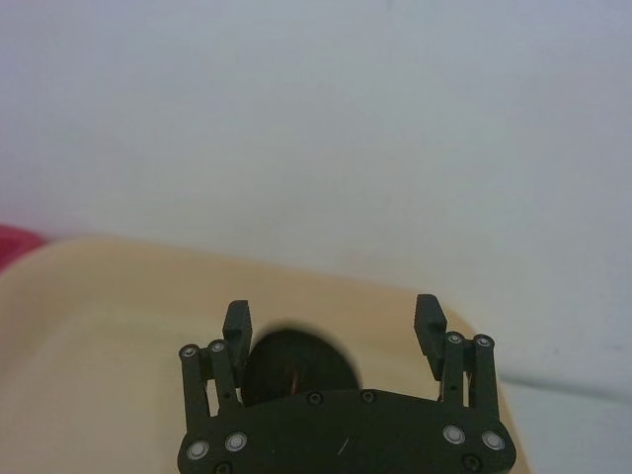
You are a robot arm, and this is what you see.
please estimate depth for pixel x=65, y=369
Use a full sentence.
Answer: Relative to the camera, pixel x=65, y=369 sits at a depth of 11.4 in.
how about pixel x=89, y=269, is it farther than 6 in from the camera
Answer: Yes
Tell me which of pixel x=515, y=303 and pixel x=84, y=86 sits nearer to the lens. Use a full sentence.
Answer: In this photo, of pixel x=515, y=303 and pixel x=84, y=86, the one closer to the camera is pixel x=84, y=86.
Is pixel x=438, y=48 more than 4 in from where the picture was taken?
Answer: Yes
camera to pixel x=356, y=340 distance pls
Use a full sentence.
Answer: From where the picture was taken, pixel x=356, y=340 is about 13.2 in away.
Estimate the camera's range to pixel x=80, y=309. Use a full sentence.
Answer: Along the camera's viewing axis, pixel x=80, y=309 is 12.6 in out.
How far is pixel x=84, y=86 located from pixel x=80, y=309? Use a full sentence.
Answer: The Euclidean distance from pixel x=84, y=86 to pixel x=80, y=309 measures 7.1 in.
